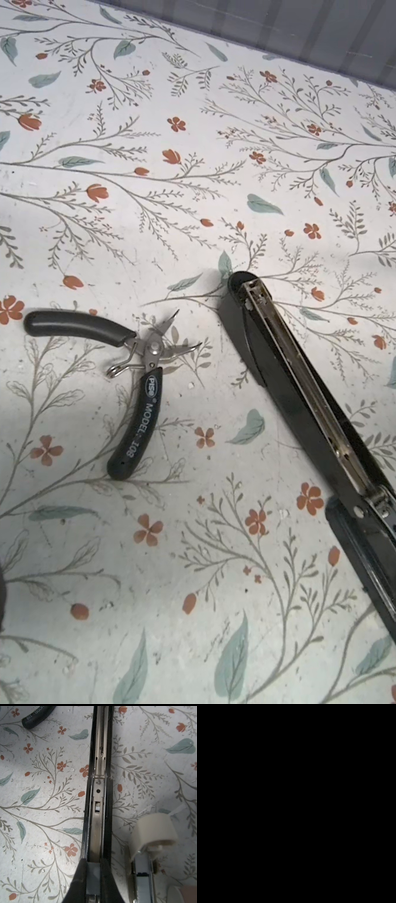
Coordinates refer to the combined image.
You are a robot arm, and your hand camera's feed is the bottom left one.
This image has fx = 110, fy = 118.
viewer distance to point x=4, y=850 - 143 millimeters
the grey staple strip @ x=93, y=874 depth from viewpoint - 85 millimeters
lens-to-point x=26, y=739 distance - 156 millimeters
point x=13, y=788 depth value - 150 millimeters
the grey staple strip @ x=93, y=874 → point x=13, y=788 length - 150 millimeters
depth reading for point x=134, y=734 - 145 millimeters
